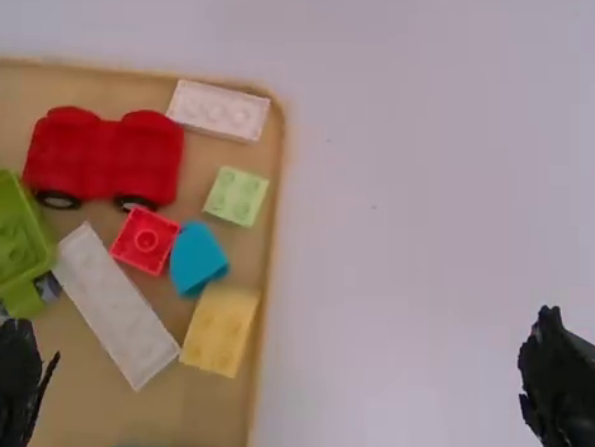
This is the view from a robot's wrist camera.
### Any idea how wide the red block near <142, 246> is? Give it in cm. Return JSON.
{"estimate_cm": 3.1}

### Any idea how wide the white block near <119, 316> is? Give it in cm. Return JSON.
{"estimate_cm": 3.2}

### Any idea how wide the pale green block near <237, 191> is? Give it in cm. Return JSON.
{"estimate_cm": 3.1}

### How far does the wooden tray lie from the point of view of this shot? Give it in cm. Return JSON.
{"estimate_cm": 27.4}

